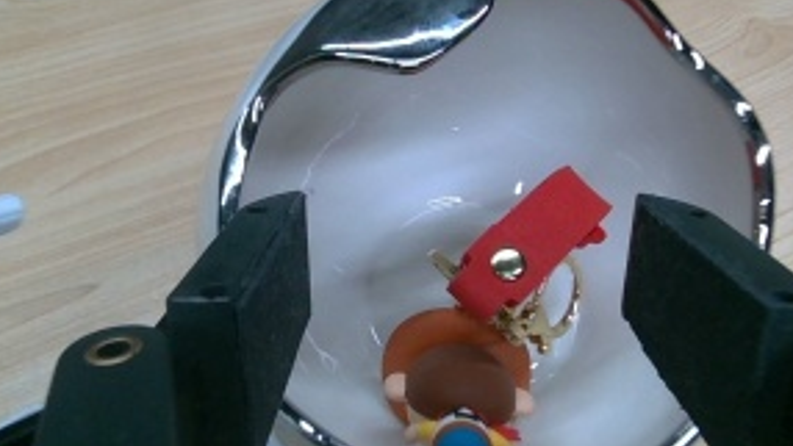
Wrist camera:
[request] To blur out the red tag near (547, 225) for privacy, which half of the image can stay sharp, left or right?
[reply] left
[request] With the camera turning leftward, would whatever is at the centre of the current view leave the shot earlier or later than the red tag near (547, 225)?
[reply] later
